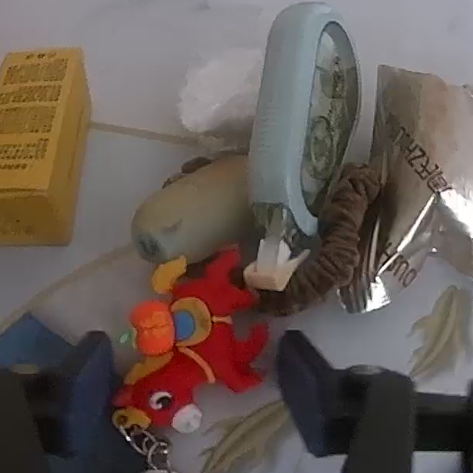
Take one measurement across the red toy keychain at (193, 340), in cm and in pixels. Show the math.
Physical span ≈ 4.6 cm
Endpoints: (182, 433), (203, 269)
Apparent span = √((203 - 182)² + (433 - 269)²) = 165 px
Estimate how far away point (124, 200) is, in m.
0.207
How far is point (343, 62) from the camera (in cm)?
18.7
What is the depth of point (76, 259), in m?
0.193
